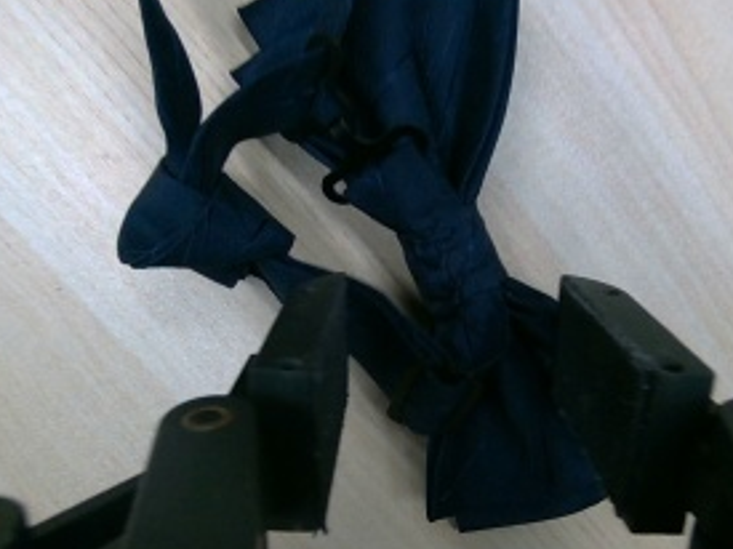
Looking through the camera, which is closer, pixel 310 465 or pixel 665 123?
pixel 310 465

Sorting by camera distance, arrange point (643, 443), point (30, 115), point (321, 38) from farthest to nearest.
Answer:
point (30, 115) → point (321, 38) → point (643, 443)

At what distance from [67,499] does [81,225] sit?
60 mm

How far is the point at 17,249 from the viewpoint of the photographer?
123 millimetres

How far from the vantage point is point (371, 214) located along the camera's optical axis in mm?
103

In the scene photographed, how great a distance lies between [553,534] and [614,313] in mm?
78

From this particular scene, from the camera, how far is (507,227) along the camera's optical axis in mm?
125

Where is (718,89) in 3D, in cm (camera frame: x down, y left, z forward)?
(-4.1, -7.8, 12.3)

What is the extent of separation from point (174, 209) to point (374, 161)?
0.125 feet

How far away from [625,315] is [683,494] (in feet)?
0.079

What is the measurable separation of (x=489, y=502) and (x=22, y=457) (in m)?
0.099

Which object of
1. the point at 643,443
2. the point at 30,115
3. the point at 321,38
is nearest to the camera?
the point at 643,443

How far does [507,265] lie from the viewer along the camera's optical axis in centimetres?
12.6

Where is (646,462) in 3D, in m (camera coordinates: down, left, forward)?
(0.023, -0.035, 0.069)

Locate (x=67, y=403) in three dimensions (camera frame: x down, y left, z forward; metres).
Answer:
(0.028, 0.063, 0.126)

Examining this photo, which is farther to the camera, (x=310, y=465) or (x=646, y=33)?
(x=646, y=33)

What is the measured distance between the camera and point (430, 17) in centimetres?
9.6

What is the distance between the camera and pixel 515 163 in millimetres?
124

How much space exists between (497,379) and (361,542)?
5.7cm

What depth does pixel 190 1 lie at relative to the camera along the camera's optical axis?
0.389ft

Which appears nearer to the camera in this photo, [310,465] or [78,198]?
[310,465]

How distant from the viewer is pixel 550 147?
12.4 centimetres

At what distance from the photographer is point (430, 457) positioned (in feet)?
0.362
